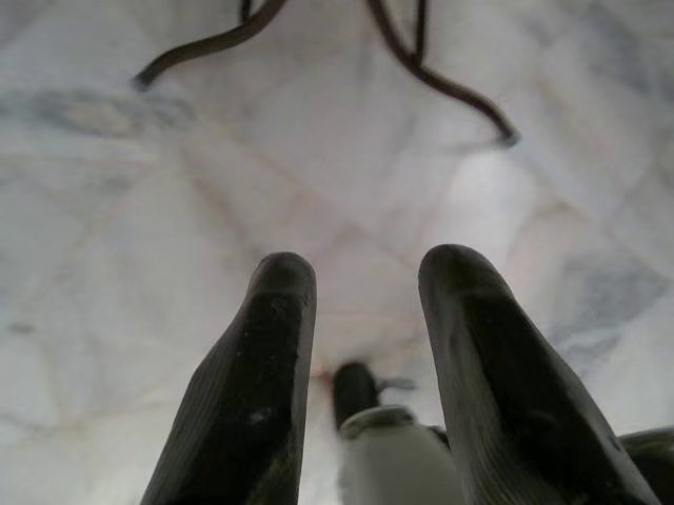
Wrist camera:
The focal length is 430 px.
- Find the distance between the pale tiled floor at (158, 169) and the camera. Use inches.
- approximately 25.8 inches
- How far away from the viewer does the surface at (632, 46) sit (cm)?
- approximately 85.2 centimeters
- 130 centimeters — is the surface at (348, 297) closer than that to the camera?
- yes
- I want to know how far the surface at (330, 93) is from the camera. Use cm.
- approximately 74.4 centimeters
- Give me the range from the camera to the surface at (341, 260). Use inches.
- approximately 25.8 inches
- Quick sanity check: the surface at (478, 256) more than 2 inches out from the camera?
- yes
